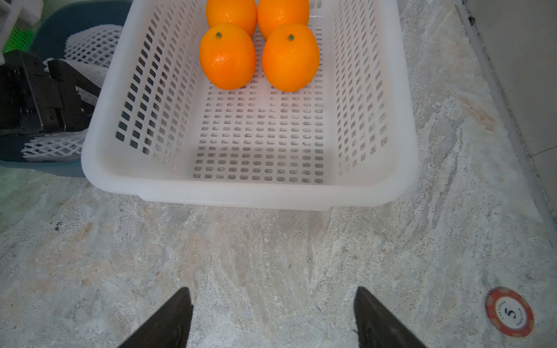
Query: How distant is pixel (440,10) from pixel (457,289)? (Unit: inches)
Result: around 15.1 inches
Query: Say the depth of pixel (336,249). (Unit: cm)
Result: around 22.8 centimetres
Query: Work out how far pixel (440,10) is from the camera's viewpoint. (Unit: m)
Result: around 0.313 metres
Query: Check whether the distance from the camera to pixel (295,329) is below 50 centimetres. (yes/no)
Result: yes
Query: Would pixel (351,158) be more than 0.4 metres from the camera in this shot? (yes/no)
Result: no
